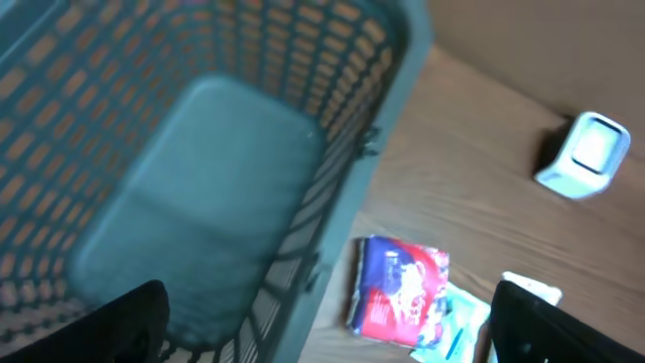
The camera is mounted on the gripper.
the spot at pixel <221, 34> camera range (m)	0.444
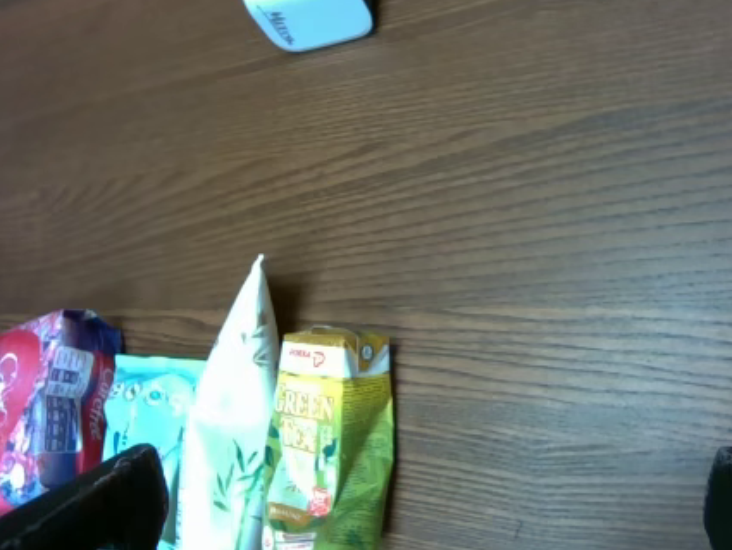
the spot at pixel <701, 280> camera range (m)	0.274
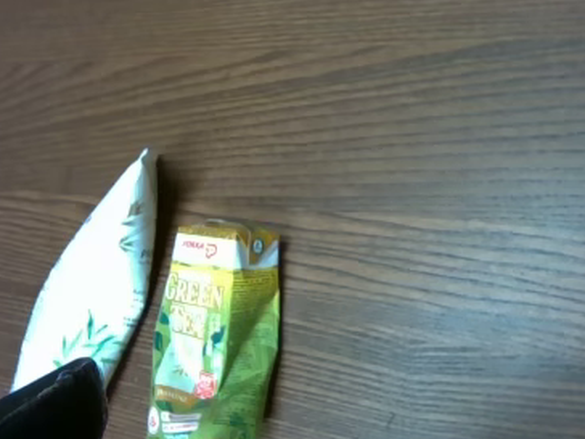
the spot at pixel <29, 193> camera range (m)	0.457
